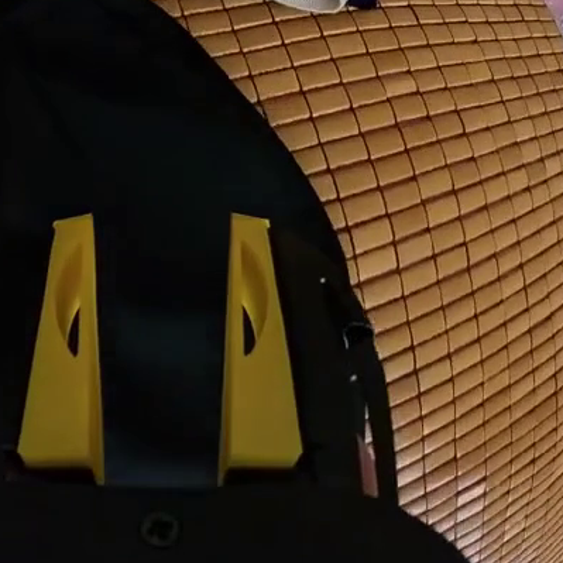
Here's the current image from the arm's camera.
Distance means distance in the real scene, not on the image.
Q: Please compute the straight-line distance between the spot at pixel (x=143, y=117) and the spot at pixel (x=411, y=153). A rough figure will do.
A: My estimate is 23 cm.
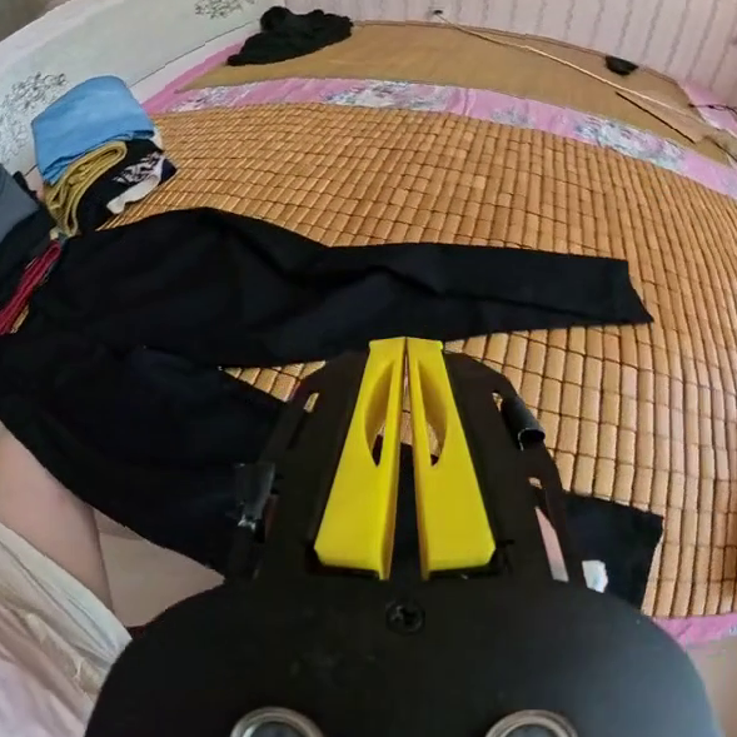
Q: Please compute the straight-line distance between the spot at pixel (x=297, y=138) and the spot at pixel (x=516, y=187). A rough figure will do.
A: My estimate is 44 cm.
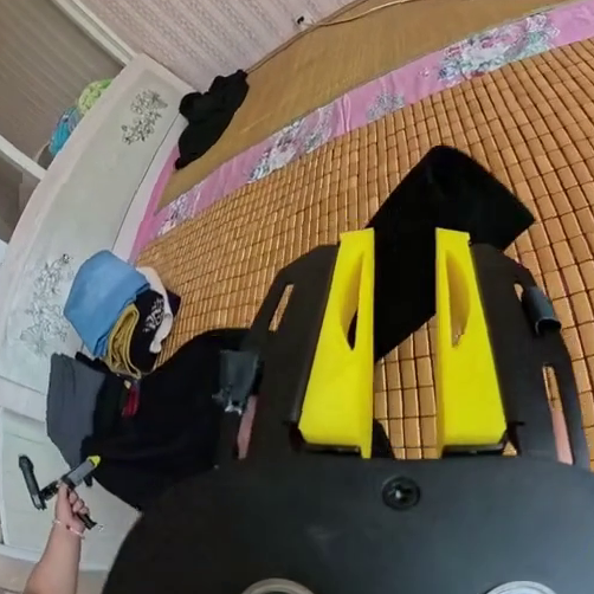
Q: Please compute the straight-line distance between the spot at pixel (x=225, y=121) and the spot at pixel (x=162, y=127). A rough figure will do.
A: My estimate is 49 cm.
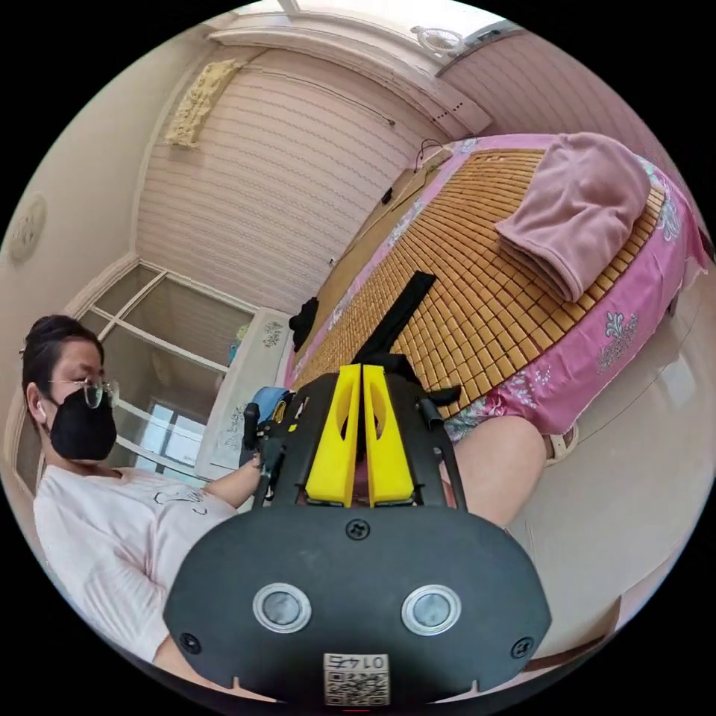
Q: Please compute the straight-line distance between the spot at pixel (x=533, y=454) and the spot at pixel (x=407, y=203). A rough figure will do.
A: My estimate is 120 cm.
